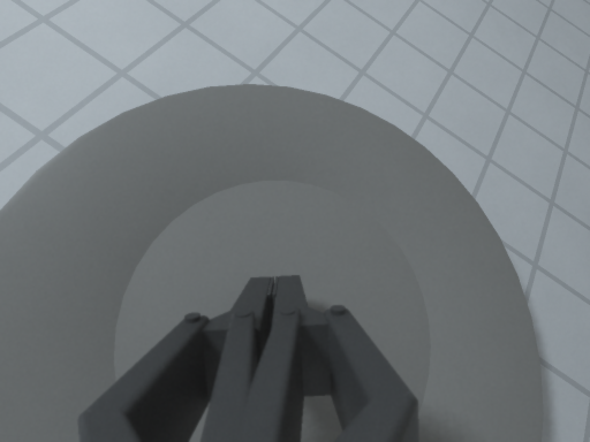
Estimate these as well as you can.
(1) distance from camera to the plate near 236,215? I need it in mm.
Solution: 155
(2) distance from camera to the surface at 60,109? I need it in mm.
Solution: 156
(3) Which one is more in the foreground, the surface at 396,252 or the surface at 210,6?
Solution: surface at 396,252
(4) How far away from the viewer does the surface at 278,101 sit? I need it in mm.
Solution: 171
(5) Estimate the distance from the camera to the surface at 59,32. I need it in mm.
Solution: 170
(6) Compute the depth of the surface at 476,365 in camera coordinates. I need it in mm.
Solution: 151
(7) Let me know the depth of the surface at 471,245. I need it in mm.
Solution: 171
